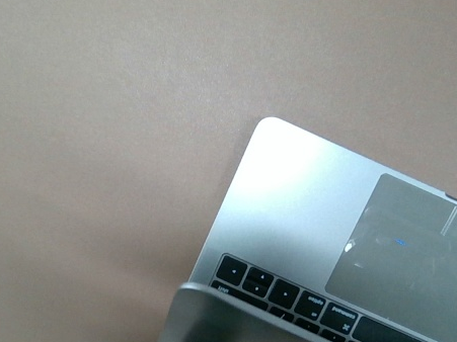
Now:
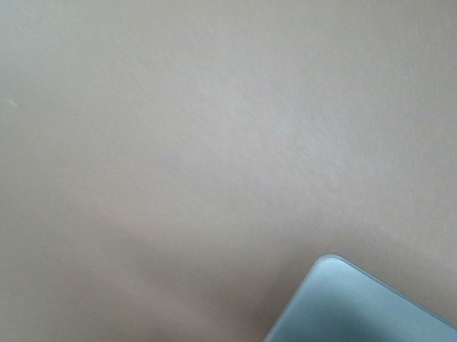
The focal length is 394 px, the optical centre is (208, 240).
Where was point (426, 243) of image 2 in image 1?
[350, 94]
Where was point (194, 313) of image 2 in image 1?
[150, 197]
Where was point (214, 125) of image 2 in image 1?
[142, 10]
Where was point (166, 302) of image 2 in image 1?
[122, 191]
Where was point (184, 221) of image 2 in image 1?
[128, 109]
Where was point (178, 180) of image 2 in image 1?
[116, 70]
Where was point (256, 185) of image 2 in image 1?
[191, 63]
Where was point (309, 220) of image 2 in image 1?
[244, 89]
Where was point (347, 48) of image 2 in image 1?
out of view
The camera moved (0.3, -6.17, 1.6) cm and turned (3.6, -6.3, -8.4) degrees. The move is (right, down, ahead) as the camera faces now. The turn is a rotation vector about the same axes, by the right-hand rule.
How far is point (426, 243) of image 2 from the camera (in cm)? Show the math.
Match in image 1: (350, 94)
Lens distortion: small
Without the rotation = (350, 94) rotated by (-3.6, 6.3, 8.4) degrees = (417, 141)
Shift in y = 141 − 243 = -102 px
Pixels from centre = 141 − 240 = -99 px
Depth = (focal length × move down − pixels from centre × move ahead) ÷ shift = (394 × (-6.17) − (-99) × 1.6) ÷ (-102) = (-2430.98 − (-158.4)) ÷ (-102) = -2272.58 ÷ (-102) = 22.3 cm
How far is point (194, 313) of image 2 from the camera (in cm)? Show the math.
Match in image 1: (150, 197)
Lens distortion: small
Without the rotation = (150, 197) rotated by (-3.6, 6.3, 8.4) degrees = (199, 217)
Shift in y = 217 − 313 = -96 px
Pixels from centre = 217 − 240 = -23 px
Depth = (focal length × move down − pixels from centre × move ahead) ÷ shift = (394 × (-6.17) − (-23) × 1.6) ÷ (-96) = (-2430.98 − (-36.8)) ÷ (-96) = -2394.18 ÷ (-96) = 24.9 cm
